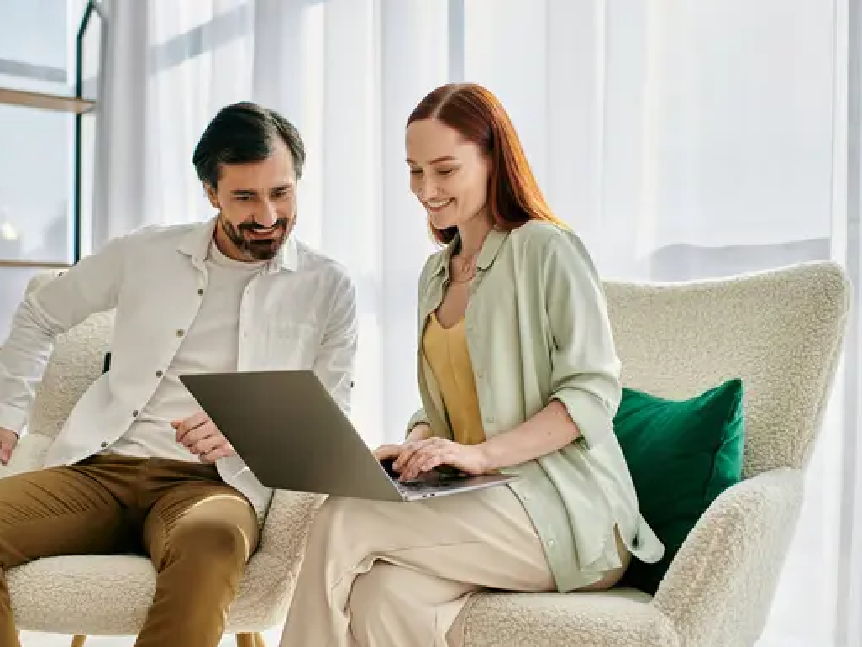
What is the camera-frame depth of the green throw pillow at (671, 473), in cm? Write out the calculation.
Opposite edges: (644, 392), (651, 595)
True size parallel to the image plane ≈ 29.1 cm
Size in the image = √((651 − 644)² + (595 − 392)²) = 203 px
Focal length ≈ 1160 px
Distance from the camera = focal length × true size ÷ size in the image = 1160 × 29.1 ÷ 203 = 166.3 cm
